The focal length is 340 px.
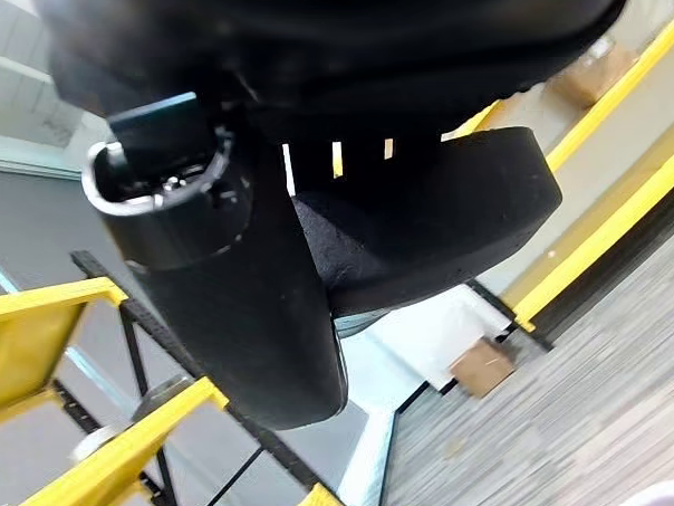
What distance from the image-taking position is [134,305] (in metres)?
0.807

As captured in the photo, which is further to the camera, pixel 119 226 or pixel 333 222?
pixel 333 222

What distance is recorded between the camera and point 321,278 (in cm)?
7.1

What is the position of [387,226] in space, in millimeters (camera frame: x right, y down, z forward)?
(11, -6, 73)

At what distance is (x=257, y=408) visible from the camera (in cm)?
7.8

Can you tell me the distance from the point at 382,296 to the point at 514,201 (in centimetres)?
3.6

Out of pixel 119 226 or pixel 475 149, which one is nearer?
pixel 119 226

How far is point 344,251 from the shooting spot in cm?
7.2

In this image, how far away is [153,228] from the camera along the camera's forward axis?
0.051m

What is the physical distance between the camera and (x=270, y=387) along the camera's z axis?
7.4cm

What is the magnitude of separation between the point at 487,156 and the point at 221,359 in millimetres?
73

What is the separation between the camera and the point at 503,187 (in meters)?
0.076

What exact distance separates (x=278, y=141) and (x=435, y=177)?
1.41 inches

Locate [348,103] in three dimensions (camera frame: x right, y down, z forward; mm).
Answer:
(2, -25, 58)

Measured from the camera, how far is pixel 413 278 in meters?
0.070

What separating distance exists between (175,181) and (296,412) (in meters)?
0.058

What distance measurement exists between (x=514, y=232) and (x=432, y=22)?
0.045m

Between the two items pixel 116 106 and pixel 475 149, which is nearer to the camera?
pixel 116 106

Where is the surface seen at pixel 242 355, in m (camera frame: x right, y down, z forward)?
(-0.019, 0.021, 0.068)

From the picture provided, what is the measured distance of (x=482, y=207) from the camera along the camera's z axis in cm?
7.4

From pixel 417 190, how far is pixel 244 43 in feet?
0.146
